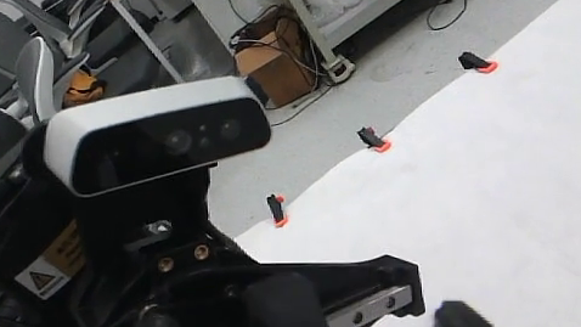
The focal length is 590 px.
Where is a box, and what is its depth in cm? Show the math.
Pixel: (283, 79)
Edges: (261, 38), (302, 94)
Span in pixels = sqrt((302 - 261)**2 + (94 - 38)**2) = 69 px
Actual span ~ 28.0 cm
Depth = focal length * actual span / span in pixels = 590 * 28.0 / 69 = 239.4 cm
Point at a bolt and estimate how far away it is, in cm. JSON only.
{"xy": [164, 264], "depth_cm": 22.6}
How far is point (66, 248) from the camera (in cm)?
24.2
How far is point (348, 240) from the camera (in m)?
0.628
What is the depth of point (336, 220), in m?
0.660
